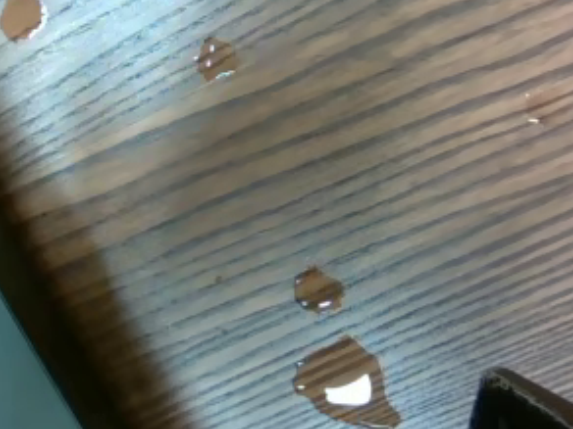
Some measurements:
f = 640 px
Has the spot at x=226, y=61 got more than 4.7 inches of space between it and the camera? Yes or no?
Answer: Yes
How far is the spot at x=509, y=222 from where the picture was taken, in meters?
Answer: Estimated at 0.209 meters.
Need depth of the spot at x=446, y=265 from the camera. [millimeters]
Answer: 211 millimeters from the camera.
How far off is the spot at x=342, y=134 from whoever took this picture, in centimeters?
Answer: Somewhere near 19.5 centimeters.
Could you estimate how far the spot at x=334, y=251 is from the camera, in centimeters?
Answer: Close to 20.5 centimeters.
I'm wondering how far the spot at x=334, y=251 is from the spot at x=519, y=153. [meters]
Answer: It's about 0.061 meters.
